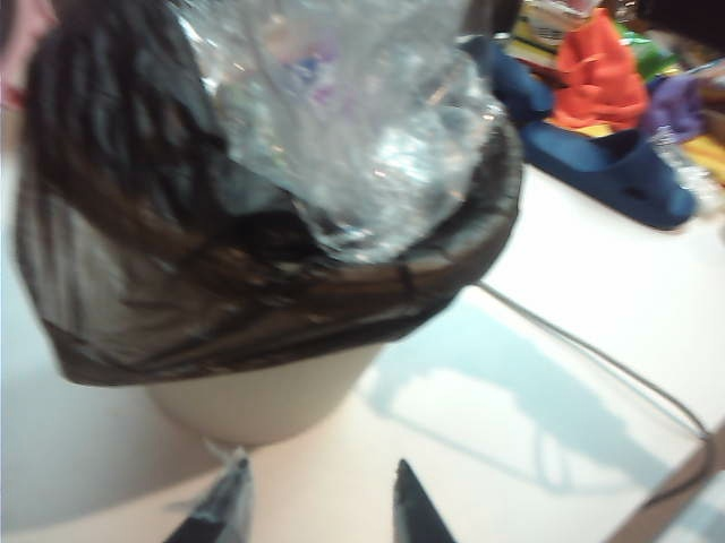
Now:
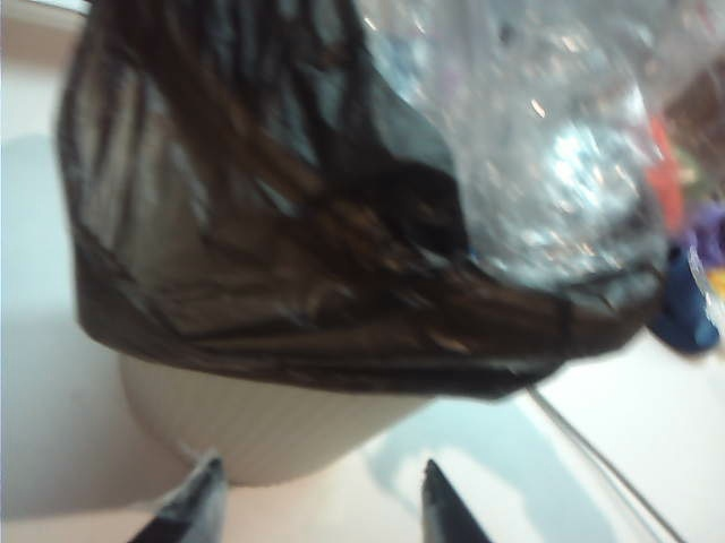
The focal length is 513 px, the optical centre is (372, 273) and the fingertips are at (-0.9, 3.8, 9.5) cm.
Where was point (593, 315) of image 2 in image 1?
[430, 267]
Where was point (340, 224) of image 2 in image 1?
[216, 264]
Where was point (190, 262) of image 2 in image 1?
[122, 318]
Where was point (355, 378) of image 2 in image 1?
[265, 358]
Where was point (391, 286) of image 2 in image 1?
[259, 297]
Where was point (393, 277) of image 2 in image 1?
[260, 290]
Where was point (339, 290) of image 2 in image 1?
[226, 308]
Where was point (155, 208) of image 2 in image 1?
[89, 290]
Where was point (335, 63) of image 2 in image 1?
[185, 159]
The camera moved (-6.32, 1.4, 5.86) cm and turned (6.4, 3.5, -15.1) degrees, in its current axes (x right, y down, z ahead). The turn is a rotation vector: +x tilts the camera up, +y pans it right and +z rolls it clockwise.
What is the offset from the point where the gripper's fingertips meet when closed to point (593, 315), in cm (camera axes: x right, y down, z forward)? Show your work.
Same point in image 1: (430, 267)
Lens distortion: small
Corrected for the turn = (430, 267) rotated by (-6.4, -3.5, 15.1) degrees = (391, 335)
Shift in x = 391 − 593 = -202 px
Pixels from centre = 391 − 372 = 19 px
Depth = (focal length × move right − pixels from centre × move ahead) ÷ shift = (513 × (-6.32) − 19 × 5.86) ÷ (-202) = (-3242.16 − 111.34) ÷ (-202) = -3353.5 ÷ (-202) = 16.6 cm
Right of the camera = (x − centre x) × depth ÷ focal length = (593 − 372) × 16.6 ÷ 513 = 7.2 cm
Down from the camera = (y − centre y) × depth ÷ focal length = (315 − 273) × 16.6 ÷ 513 = 1.4 cm
Offset = (right, down, depth) − fingertips = (7.2, 1.4, 16.6) − (-0.9, 3.8, 9.5) = (8.1, -2.4, 7.1) cm
Between the fingers? no
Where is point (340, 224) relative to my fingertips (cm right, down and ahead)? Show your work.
Same point in image 1: (216, 264)
Lens distortion: small
Corrected for the turn = (216, 264) rotated by (-6.4, -3.5, 15.1) degrees = (182, 276)
Shift in x = 182 − 340 = -158 px
Pixels from centre = 182 − 372 = -190 px
Depth = (focal length × move right − pixels from centre × move ahead) ÷ shift = (513 × (-6.32) − (-190) × 5.86) ÷ (-158) = (-3242.16 − (-1113.4)) ÷ (-158) = -2128.76 ÷ (-158) = 13.5 cm
Right of the camera = (x − centre x) × depth ÷ focal length = (340 − 372) × 13.5 ÷ 513 = -0.8 cm
Down from the camera = (y − centre y) × depth ÷ focal length = (224 − 273) × 13.5 ÷ 513 = -1.3 cm
Offset = (right, down, depth) − fingertips = (-0.8, -1.3, 13.5) − (-0.9, 3.8, 9.5) = (0.1, -5.1, 4.0) cm
Between the fingers? no
